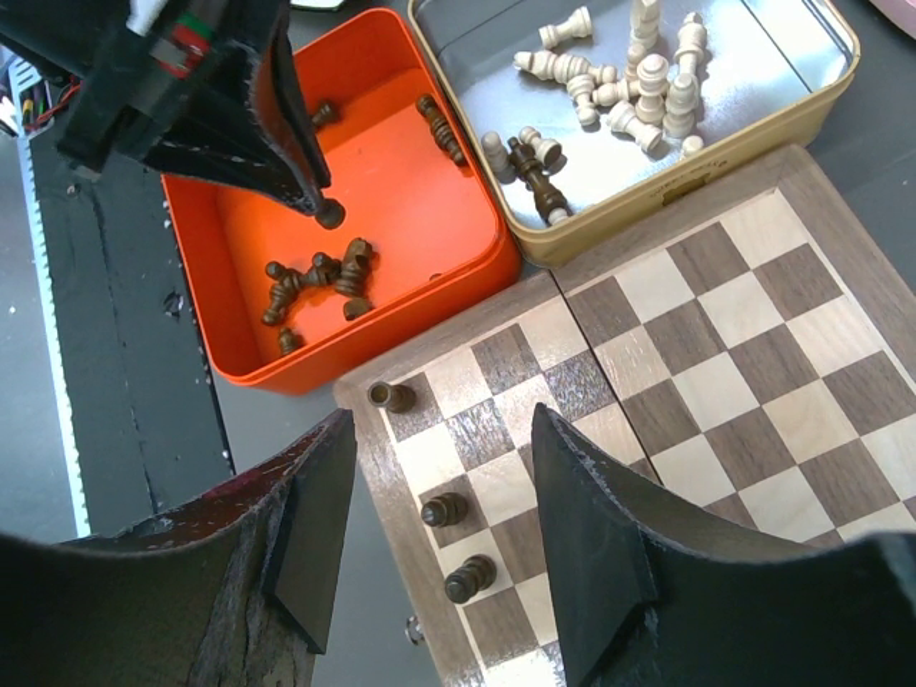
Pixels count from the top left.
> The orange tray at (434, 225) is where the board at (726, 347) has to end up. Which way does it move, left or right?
left
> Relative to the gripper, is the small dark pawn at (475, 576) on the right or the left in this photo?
right
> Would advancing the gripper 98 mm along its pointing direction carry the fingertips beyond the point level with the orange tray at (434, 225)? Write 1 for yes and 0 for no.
0
